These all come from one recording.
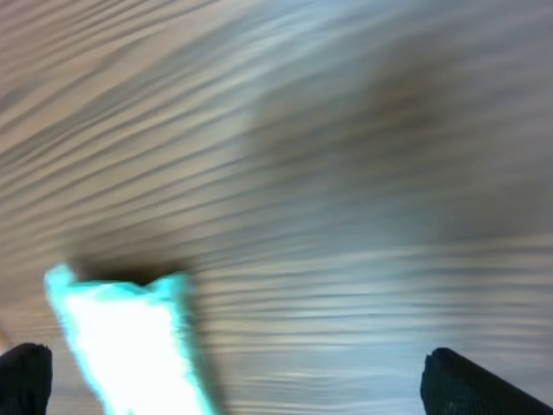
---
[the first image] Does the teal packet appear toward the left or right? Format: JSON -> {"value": "left"}
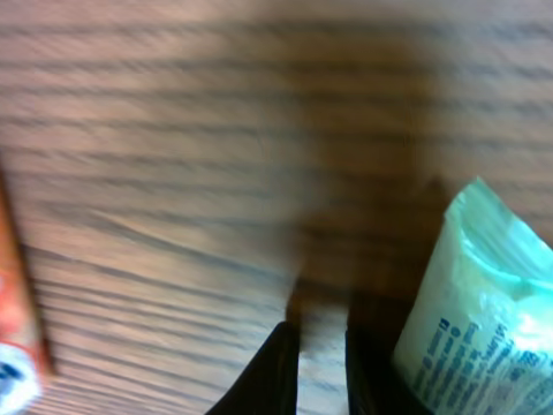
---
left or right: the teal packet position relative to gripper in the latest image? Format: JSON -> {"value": "right"}
